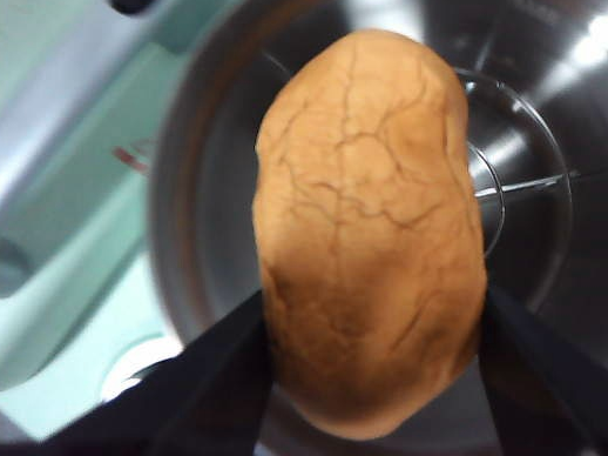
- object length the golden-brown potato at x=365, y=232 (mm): 82
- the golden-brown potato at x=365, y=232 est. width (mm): 46
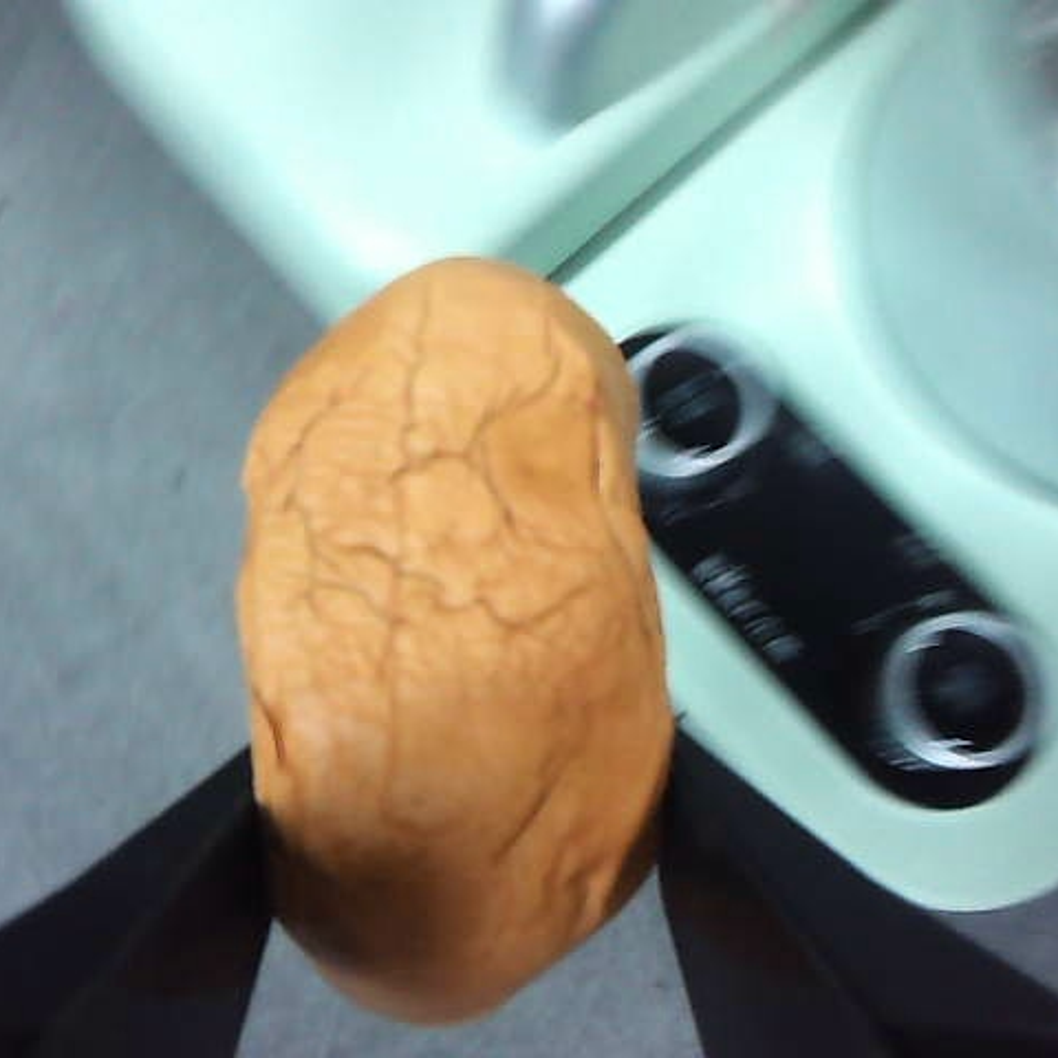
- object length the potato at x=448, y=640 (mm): 81
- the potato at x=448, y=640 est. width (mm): 43
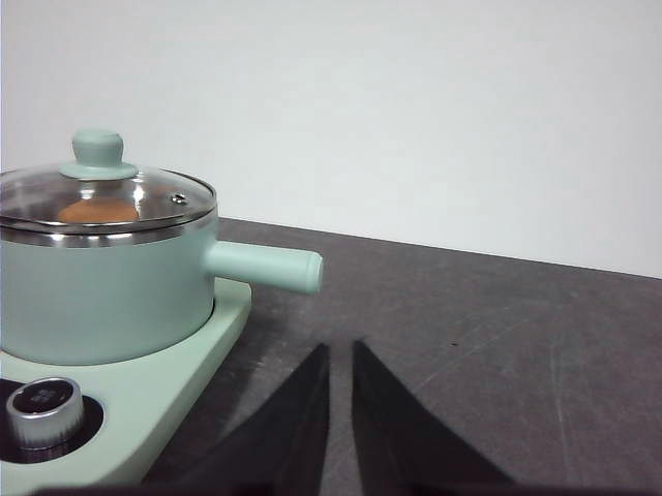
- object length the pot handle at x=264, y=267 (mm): 83
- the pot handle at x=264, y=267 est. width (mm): 27
